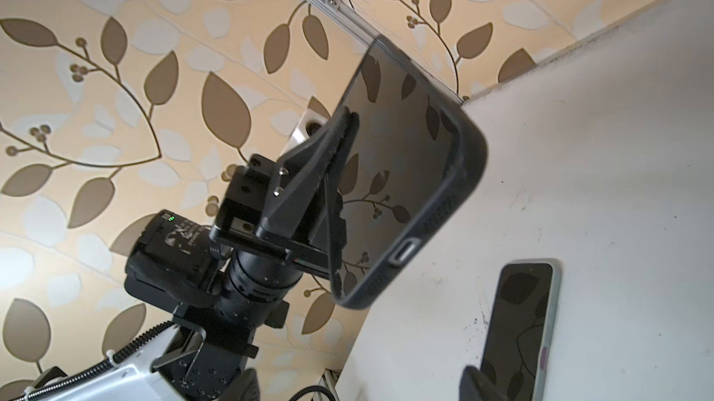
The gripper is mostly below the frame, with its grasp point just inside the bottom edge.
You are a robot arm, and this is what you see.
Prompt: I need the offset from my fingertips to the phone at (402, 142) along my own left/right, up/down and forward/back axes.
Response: 17 mm to the right, then 62 mm up, then 44 mm forward

